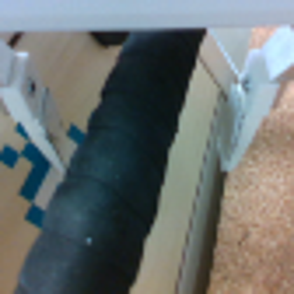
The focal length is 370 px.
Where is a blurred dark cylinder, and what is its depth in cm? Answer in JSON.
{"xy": [113, 194], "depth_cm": 10.8}
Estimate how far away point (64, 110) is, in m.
0.196
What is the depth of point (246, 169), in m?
0.277
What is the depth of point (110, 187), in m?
0.109
